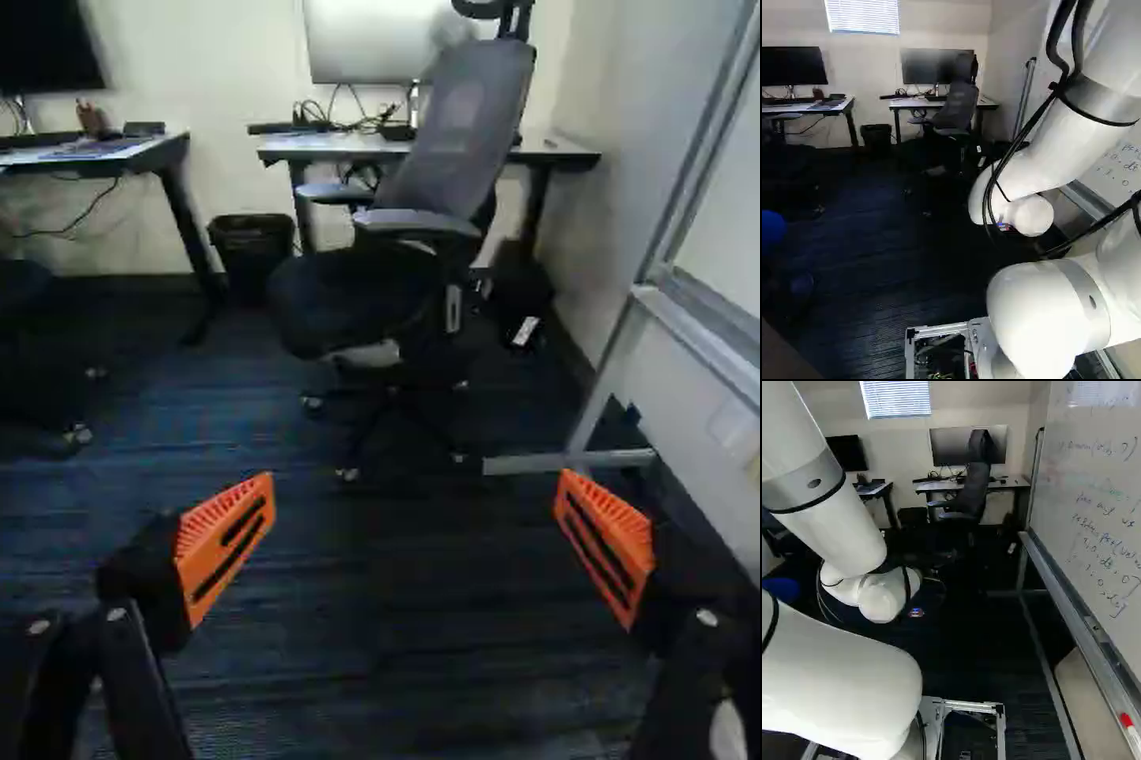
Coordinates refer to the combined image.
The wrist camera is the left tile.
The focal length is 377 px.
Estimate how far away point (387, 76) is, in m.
1.47
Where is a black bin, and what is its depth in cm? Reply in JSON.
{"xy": [254, 246], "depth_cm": 179.7}
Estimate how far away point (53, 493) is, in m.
1.13
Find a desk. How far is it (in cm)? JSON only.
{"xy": [561, 154], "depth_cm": 135.9}
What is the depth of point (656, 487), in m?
1.14
